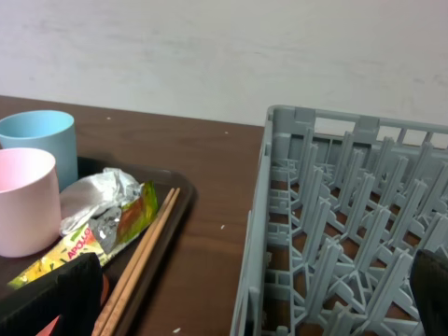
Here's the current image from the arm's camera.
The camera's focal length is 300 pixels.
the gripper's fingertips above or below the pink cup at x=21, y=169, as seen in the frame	below
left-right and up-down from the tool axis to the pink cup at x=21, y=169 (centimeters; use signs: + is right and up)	(-23, -5)
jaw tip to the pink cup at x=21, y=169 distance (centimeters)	30
